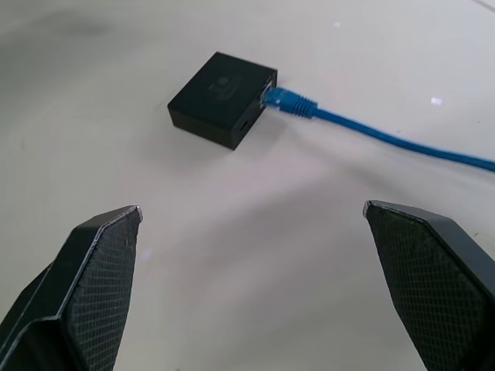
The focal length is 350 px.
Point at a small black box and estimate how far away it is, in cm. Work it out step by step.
Location: (216, 107)
Edge pixels: (188, 83), (260, 112)
Apparent size = √((260 - 188)² + (112 - 83)²) = 78 px
Actual size ≈ 4.7 cm
Depth = focal length · actual size / apparent size = 350 · 4.7 / 78 = 21.1 cm
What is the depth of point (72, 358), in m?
0.061
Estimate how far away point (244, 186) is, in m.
0.183
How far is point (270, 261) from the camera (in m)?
0.151
